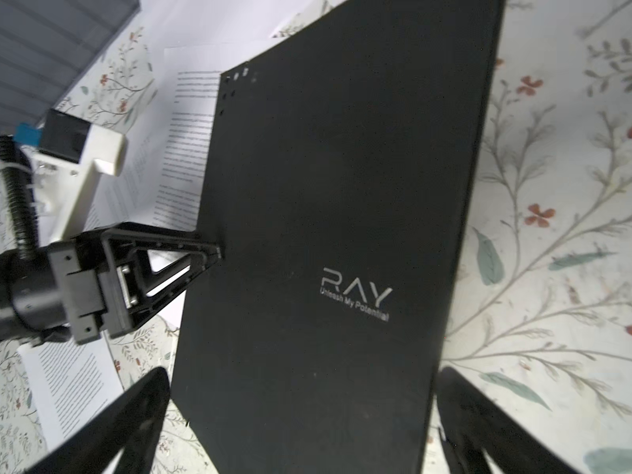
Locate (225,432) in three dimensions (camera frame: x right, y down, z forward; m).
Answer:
(-0.068, 0.136, 0.197)

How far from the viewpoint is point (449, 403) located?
0.092 m

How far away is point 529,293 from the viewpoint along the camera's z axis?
0.166 metres

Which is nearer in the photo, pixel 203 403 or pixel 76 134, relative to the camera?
pixel 76 134

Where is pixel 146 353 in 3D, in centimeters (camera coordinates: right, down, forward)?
(-20.3, 13.0, 31.0)

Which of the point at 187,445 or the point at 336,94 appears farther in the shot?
the point at 187,445

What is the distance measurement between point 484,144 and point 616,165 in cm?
6.3

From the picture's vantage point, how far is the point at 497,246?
0.569 ft

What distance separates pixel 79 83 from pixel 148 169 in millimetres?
255

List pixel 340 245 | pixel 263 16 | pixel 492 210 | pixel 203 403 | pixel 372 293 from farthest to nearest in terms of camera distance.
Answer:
1. pixel 263 16
2. pixel 203 403
3. pixel 492 210
4. pixel 340 245
5. pixel 372 293

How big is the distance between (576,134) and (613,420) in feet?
0.478

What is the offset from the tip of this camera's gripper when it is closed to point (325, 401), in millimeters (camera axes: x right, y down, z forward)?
(10, 32, 46)

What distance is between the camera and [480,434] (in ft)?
0.258

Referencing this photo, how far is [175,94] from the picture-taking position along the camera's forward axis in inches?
12.18

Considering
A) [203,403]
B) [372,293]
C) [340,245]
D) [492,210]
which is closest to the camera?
[372,293]

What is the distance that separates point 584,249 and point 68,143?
328 millimetres

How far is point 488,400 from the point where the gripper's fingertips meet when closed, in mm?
58

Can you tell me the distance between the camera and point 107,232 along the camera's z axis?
169 mm

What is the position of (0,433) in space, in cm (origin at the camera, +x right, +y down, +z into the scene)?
(-60.3, 35.3, 48.3)

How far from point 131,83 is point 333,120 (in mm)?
350

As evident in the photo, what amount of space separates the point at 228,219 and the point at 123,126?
0.863ft

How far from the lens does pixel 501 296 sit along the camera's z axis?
17.1 centimetres

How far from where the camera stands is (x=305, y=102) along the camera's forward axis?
18.2 centimetres

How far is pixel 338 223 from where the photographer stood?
15.3cm

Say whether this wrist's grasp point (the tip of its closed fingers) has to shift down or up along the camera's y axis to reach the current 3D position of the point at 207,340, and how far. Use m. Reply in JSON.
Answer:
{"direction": "down", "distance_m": 0.037}

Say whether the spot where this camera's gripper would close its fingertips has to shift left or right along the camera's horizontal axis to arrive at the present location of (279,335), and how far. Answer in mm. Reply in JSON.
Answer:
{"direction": "left", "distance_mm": 19}

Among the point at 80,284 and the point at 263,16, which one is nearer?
the point at 80,284
